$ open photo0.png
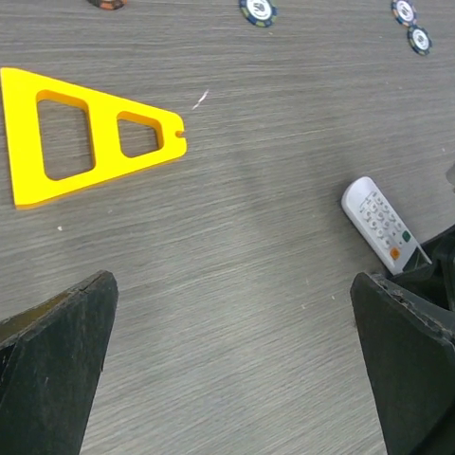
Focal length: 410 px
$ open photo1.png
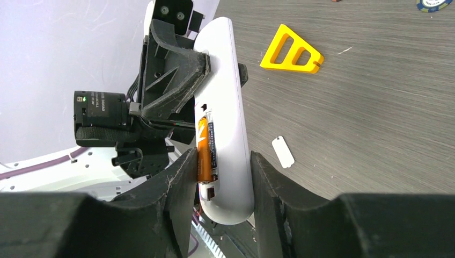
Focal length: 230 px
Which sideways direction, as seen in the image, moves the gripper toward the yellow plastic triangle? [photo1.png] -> Right.
